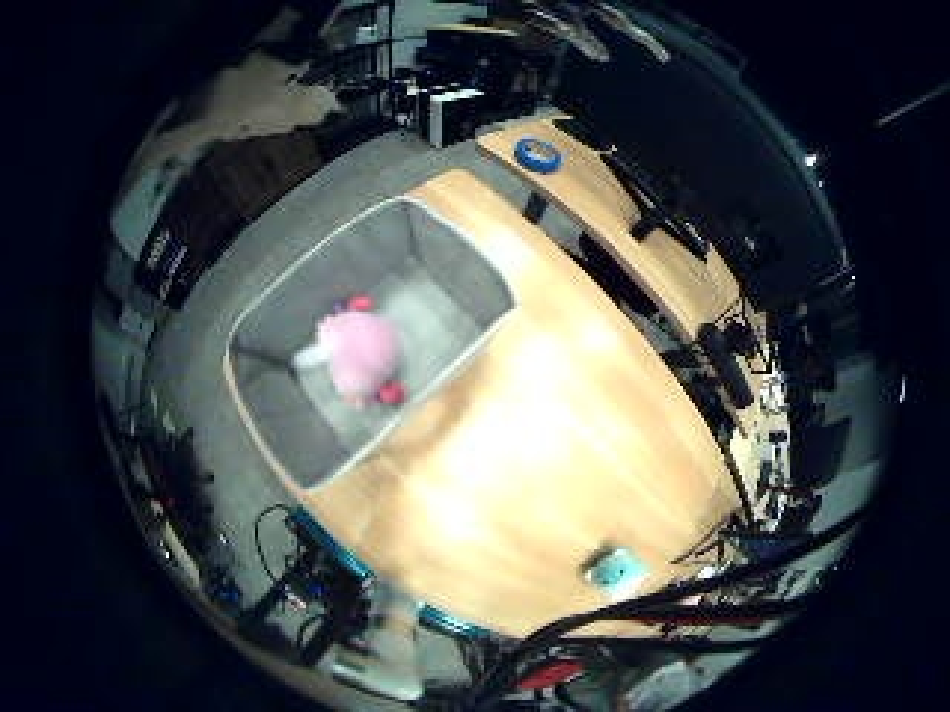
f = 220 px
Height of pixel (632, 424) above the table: 0 centimeters
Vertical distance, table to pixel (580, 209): 6 centimeters
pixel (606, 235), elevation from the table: 6 centimeters
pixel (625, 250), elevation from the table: 6 centimeters
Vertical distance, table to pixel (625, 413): 0 centimeters
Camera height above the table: 38 centimeters
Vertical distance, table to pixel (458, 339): 2 centimeters
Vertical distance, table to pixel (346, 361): 9 centimeters
